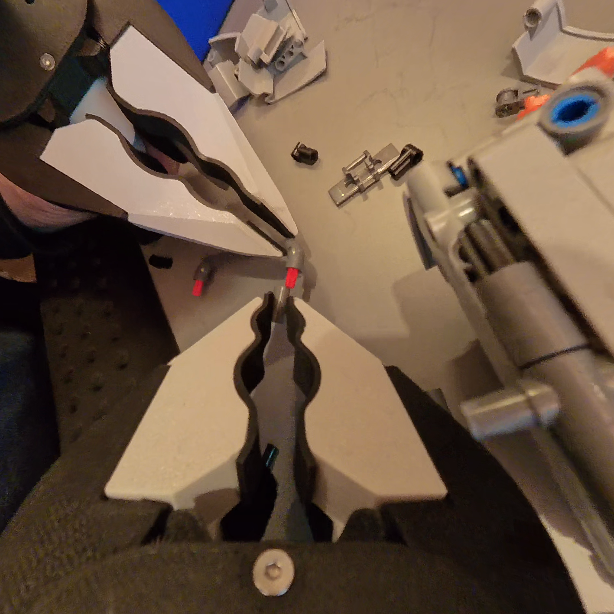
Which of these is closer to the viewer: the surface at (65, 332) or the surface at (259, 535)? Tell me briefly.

The surface at (259, 535) is closer to the camera.

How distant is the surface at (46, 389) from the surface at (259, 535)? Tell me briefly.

18.0 cm or so.

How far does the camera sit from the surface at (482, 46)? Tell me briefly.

It's roughly 18.9 cm from the lens.

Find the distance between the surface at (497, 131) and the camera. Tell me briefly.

I'd estimate 17.0 cm.

